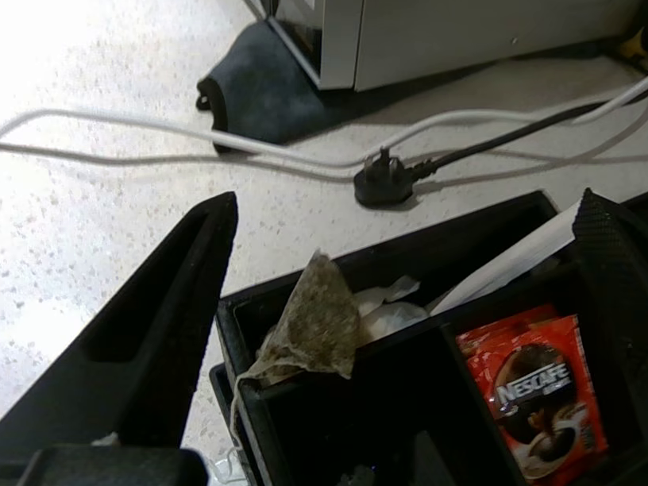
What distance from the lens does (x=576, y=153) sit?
1.314 ft

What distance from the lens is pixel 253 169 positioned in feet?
1.194

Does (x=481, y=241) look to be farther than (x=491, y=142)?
No

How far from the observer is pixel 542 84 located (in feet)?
1.501

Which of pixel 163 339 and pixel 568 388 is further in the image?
pixel 568 388

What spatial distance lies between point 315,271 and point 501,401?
10.7cm

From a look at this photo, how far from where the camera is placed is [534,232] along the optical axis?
0.234m

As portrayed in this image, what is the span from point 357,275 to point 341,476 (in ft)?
0.316

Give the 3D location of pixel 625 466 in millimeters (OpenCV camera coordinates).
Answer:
(117, 87, 190)

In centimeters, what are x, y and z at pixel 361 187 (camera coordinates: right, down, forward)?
(2.6, -3.8, 34.4)

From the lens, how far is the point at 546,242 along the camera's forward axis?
0.231 meters

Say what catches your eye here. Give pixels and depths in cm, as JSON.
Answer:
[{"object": "red coffee sachet", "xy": [540, 401], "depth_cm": 22.5}, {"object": "plug", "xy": [382, 179], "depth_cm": 34.1}, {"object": "black divided tray", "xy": [405, 246], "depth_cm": 21.7}, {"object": "grey-brown tea bag", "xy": [314, 322], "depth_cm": 17.6}]

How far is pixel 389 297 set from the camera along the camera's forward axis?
22.0 cm

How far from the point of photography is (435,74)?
0.451 meters

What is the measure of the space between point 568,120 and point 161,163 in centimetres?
29.4

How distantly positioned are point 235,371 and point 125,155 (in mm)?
236

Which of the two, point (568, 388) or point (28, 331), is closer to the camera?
point (568, 388)

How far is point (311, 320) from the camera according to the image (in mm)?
176
